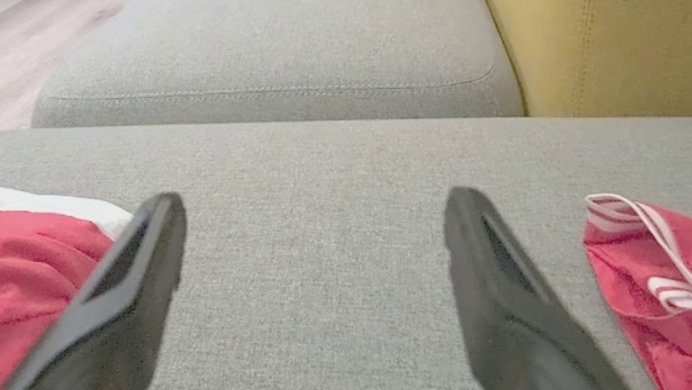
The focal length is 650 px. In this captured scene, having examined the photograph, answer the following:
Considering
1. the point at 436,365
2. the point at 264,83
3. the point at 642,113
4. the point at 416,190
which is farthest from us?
the point at 264,83

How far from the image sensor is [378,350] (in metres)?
0.30

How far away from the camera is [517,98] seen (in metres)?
0.70

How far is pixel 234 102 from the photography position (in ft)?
2.23

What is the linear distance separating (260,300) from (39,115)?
0.52 meters

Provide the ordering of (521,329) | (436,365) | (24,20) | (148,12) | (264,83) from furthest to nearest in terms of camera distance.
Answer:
(24,20) → (148,12) → (264,83) → (436,365) → (521,329)

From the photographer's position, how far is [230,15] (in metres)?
0.79

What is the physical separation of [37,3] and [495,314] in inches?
105.02

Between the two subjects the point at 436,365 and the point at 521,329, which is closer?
the point at 521,329

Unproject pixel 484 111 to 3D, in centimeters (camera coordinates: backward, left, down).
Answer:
(-68.2, -14.4, -8.8)

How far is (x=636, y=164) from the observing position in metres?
0.43

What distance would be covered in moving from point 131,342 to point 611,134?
45.4 cm

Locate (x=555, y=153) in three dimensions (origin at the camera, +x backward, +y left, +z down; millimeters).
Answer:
(-445, -141, -28)

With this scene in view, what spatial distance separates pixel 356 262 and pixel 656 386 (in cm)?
14.7

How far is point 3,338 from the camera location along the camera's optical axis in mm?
272

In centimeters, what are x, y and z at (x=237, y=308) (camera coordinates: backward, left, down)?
(-32.1, 5.4, 5.6)

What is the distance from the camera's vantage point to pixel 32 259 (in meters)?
0.30

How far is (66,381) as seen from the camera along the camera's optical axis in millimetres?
73

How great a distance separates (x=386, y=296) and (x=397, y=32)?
0.48 m

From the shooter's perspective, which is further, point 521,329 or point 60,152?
point 60,152

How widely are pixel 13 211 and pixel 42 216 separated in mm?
21

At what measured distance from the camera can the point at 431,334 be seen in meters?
0.30

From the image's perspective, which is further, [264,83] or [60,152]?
[264,83]
